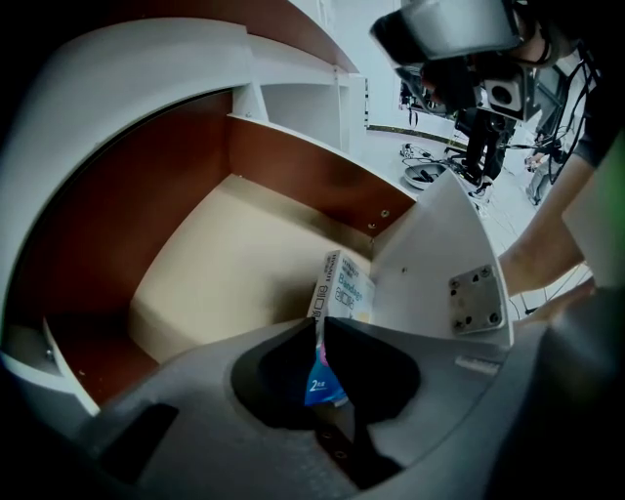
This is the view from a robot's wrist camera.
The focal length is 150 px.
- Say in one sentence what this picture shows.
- A gripper's dark jaws are at a small printed box inside an open drawer, with a person's arm and some equipment off to the right.
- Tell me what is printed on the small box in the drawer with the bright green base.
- The drawer's base is pale beige, not bright green, and the small box has the word "Bandage" on it.
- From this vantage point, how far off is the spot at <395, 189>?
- Around 16.7 centimetres.
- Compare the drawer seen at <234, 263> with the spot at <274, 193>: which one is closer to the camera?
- The drawer seen at <234, 263>.
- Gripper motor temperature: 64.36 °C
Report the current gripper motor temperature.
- The gripper motor temperature is 64.36 °C.
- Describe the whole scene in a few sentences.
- A dark gripper is seen at the bottom of a wide, fisheye view, next to a small printed box in an open drawer with a pale base and reddish-brown inner walls. White furniture surrounds the drawer, and a person's bare arm is visible on the right. In the background there is robotic-looking equipment, along with cables and other items on a white floor.
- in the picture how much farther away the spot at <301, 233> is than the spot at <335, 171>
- Around 3.9 centimetres.
